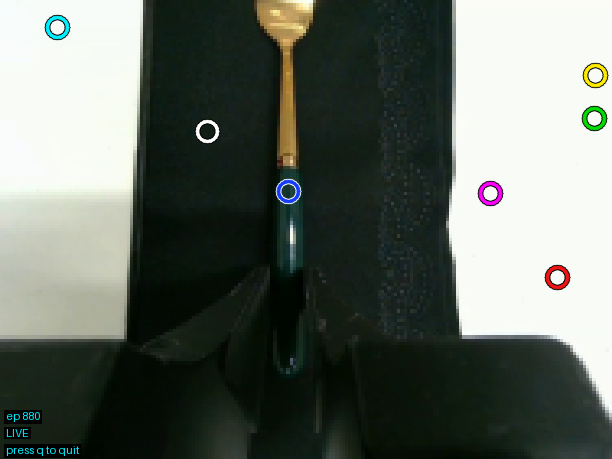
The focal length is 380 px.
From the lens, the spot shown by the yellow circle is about 9.1 inches away.
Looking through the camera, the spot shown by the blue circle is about 5.7 inches away.
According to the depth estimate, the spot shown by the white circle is 5.6 inches from the camera.
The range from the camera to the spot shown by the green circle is 9.2 inches.
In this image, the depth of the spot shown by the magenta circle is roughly 8.1 inches.
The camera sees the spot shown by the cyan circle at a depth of 4.6 inches.
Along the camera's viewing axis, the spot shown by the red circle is 9.1 inches out.
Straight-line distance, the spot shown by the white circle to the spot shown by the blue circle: 1.5 inches.
